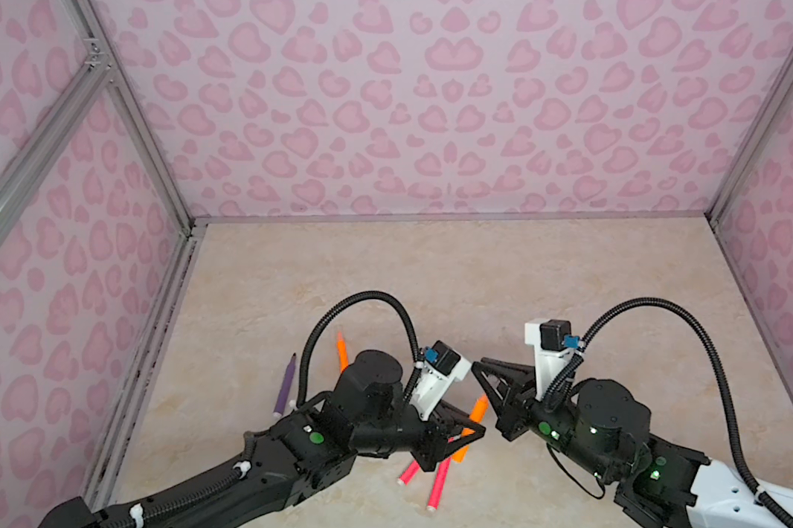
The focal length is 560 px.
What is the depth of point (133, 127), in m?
1.045
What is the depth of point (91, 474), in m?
0.927
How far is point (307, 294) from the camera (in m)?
1.103
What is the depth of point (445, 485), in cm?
86.5
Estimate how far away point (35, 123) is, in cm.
80.7
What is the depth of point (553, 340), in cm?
63.3
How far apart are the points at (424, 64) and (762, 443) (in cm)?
85.9
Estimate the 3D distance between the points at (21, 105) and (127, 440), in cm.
54.7
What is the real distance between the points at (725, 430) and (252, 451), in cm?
48.6
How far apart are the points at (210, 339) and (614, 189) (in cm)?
88.8
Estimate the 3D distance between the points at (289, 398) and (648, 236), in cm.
81.4
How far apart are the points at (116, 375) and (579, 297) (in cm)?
88.6
